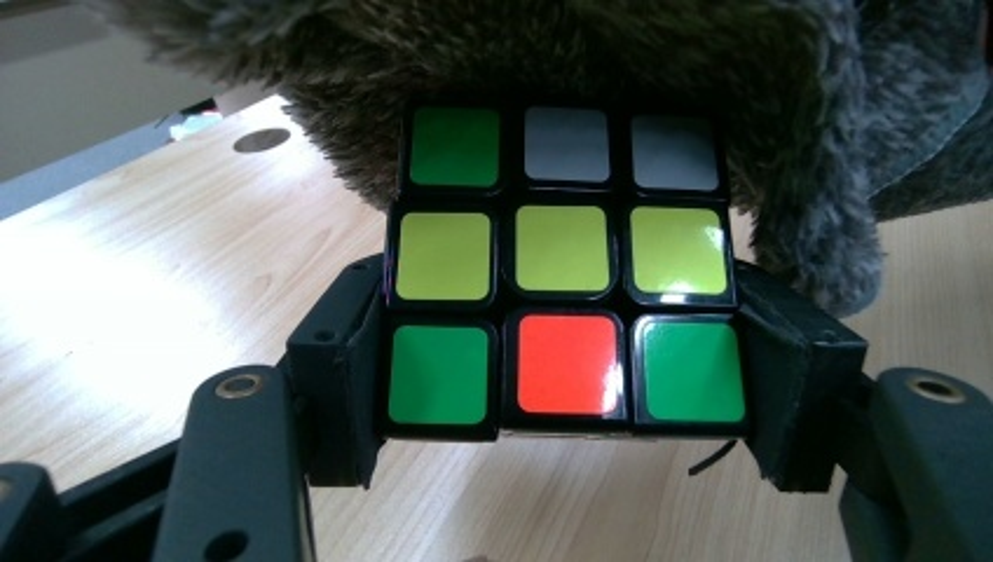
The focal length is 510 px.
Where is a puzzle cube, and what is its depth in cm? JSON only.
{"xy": [565, 270], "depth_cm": 8.5}
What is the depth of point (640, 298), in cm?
8.4
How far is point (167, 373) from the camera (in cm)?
23.9
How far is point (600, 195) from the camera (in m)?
0.089
